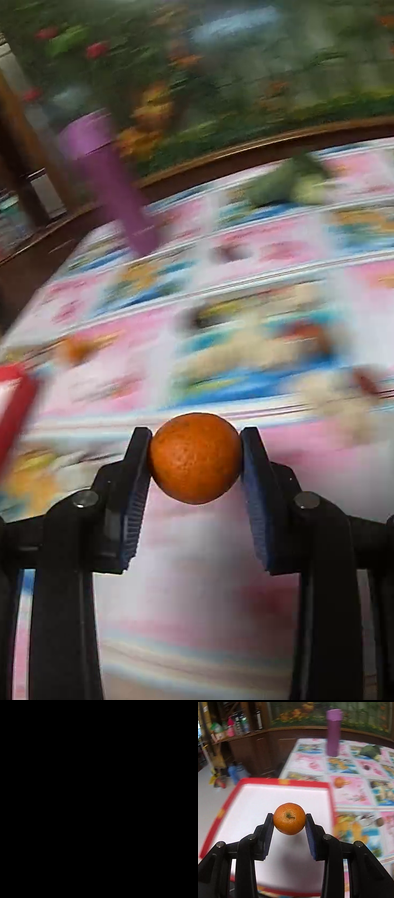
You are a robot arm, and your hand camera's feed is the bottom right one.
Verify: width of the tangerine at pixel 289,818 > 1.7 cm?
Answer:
Yes
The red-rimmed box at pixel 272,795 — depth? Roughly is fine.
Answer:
That's 29 cm.
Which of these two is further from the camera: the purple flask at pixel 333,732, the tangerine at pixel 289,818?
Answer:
The purple flask, I'd say.
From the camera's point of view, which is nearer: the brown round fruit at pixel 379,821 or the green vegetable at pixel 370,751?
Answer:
Closer: the brown round fruit
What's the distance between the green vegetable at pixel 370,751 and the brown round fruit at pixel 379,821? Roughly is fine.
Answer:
That's roughly 40 cm.
